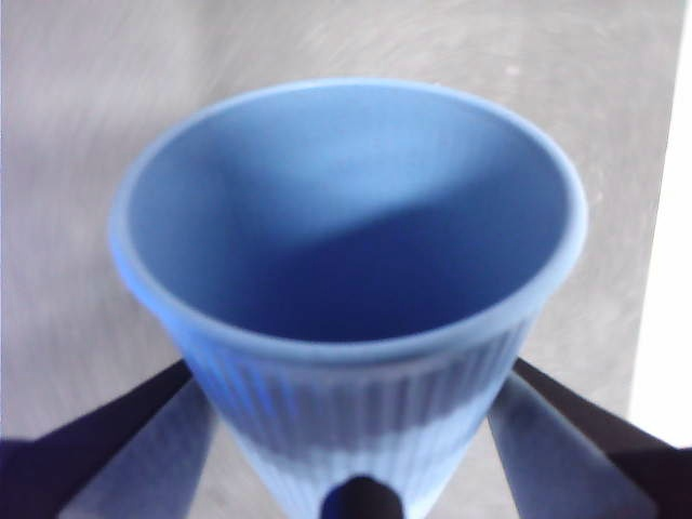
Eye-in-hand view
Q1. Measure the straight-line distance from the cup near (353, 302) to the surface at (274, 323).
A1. 2.4 centimeters.

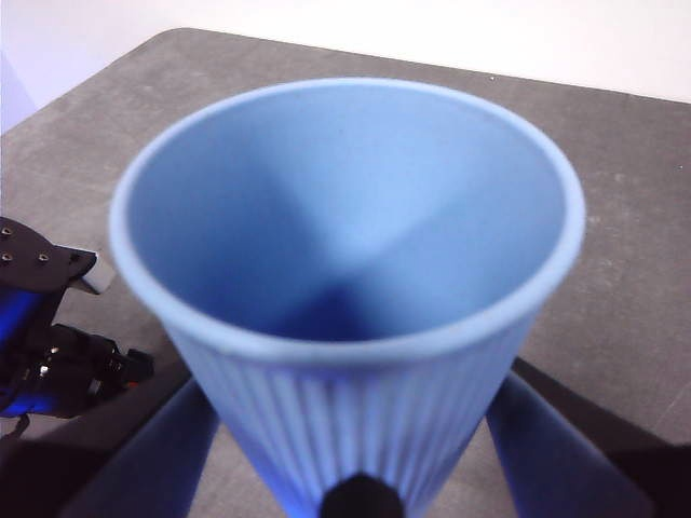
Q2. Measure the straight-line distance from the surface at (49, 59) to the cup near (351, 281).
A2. 136.6 centimeters.

